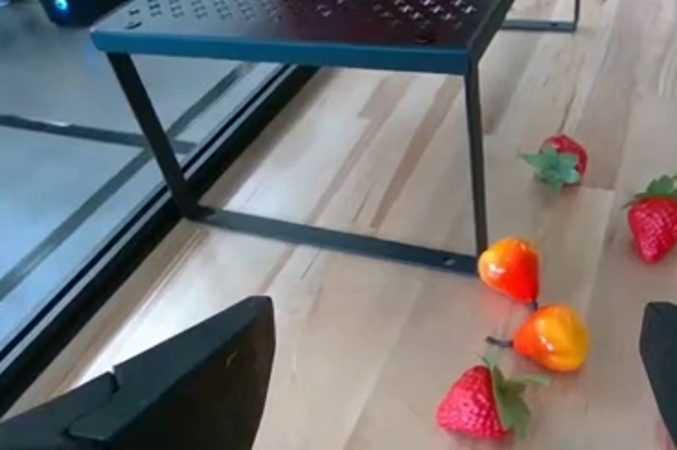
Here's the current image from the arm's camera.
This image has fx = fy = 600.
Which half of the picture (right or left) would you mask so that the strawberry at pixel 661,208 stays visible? left
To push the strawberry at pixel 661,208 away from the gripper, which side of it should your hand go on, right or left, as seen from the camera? left
